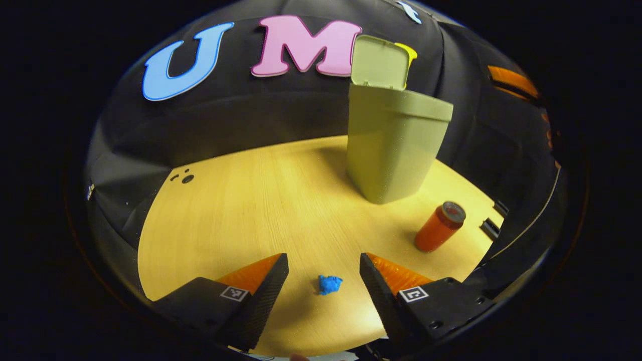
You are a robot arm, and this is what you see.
Quick one: depth of the small blue crumpled paper located at (329, 284)? 18.2 cm.
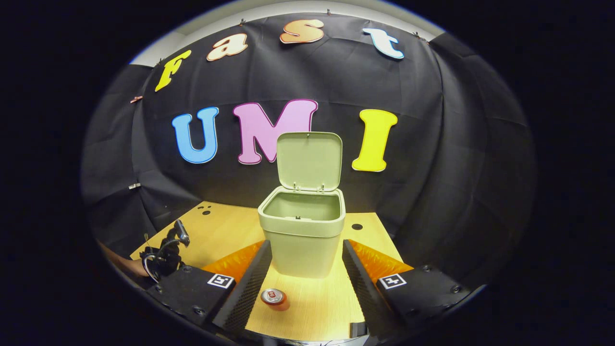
Quick one: depth of point (378, 258)? 9.8 cm.
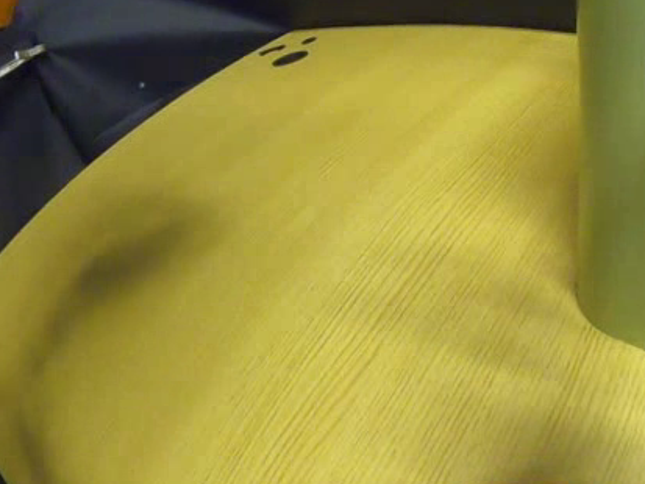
Quick one: depth of point (550, 191)? 29.8 cm.
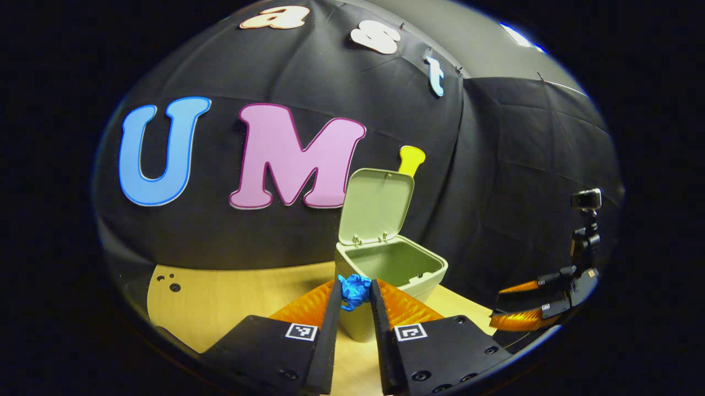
Quick one: depth of point (365, 314)? 26.8 cm.
